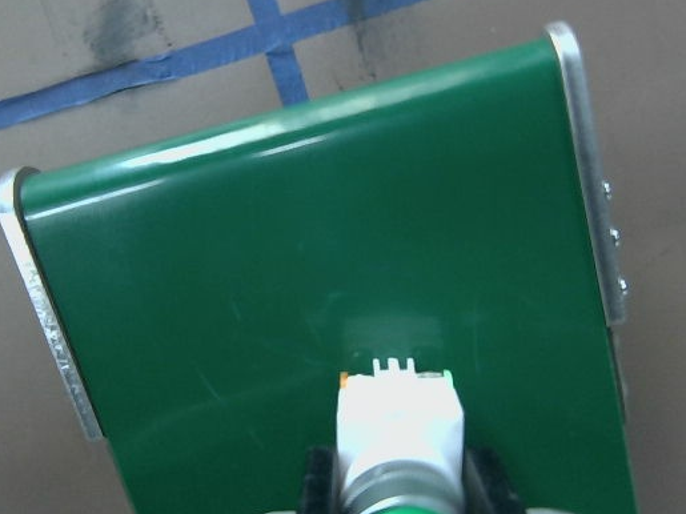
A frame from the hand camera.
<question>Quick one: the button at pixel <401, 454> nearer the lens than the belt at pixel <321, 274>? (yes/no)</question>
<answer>yes</answer>
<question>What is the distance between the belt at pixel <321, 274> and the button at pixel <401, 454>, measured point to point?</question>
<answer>55 millimetres</answer>
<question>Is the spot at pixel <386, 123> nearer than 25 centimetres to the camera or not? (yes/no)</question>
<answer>yes</answer>
